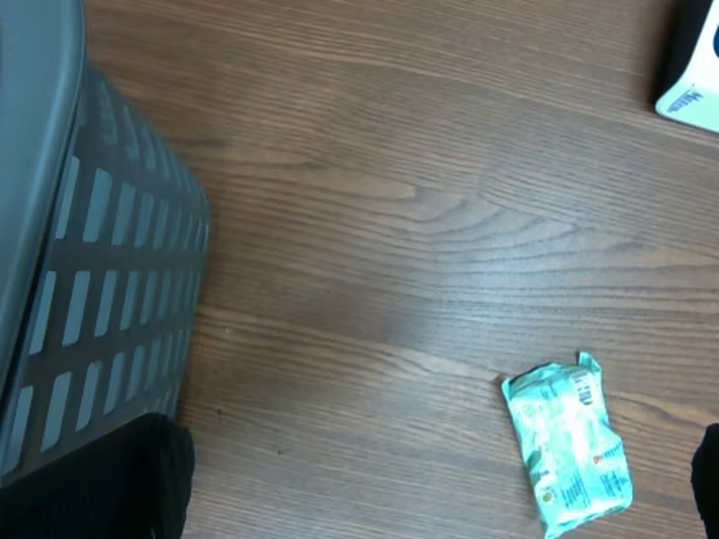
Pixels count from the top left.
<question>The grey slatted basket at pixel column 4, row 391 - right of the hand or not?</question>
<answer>nope</answer>
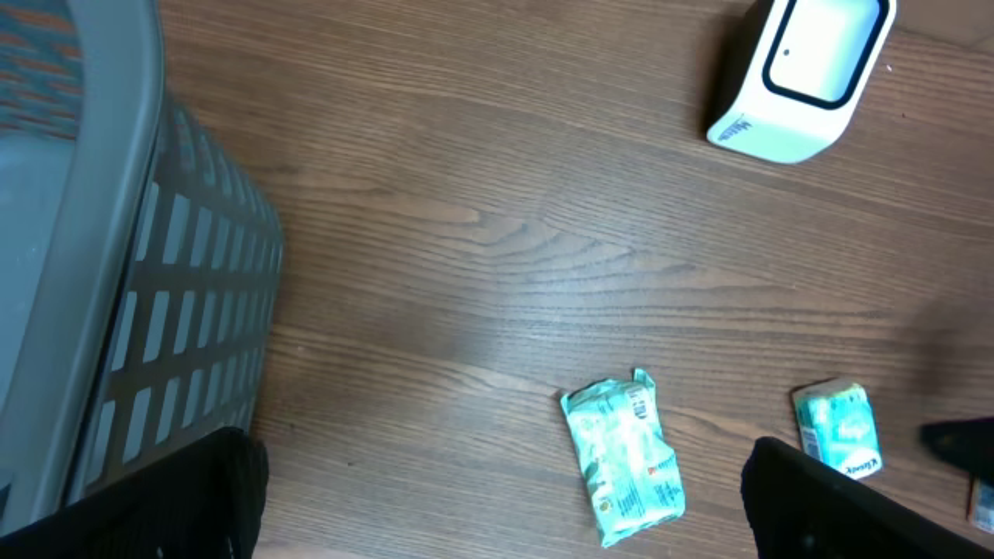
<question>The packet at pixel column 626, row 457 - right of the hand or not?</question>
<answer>yep</answer>
